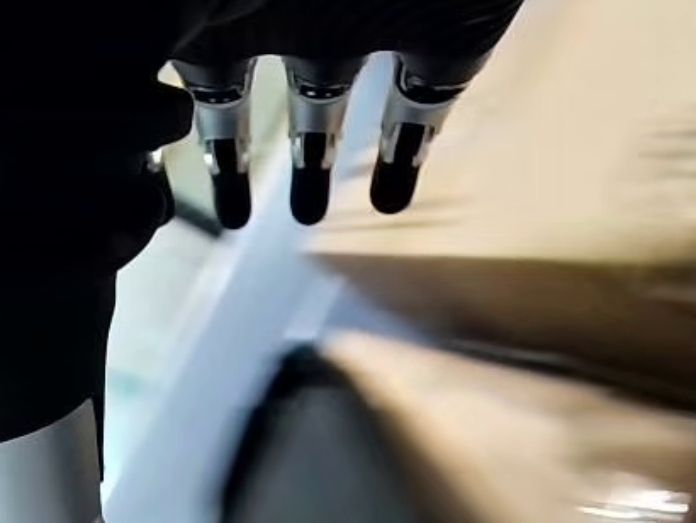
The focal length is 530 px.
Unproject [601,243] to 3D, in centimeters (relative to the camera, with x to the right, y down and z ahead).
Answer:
(6.6, -0.4, 15.2)

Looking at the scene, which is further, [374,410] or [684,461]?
[374,410]

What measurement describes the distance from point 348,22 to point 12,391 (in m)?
0.068

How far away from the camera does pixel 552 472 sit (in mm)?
142

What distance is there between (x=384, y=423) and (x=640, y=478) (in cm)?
7.4

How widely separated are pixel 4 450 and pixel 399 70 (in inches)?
3.97

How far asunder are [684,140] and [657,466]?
0.082m

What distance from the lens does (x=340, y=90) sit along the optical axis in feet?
0.425

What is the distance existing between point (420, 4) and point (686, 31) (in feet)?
0.414

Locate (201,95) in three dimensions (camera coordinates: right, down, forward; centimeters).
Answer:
(-3.5, -3.9, 12.8)

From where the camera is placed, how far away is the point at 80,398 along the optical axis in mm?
67

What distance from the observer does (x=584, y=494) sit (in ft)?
0.444

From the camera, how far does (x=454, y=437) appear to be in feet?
0.529

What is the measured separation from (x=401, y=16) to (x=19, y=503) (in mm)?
88

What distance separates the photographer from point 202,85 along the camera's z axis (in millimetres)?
122

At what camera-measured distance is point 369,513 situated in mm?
162

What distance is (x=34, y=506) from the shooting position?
7.0 centimetres

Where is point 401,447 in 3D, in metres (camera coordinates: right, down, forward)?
(0.017, 0.059, 0.169)

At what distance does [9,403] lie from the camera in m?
0.060
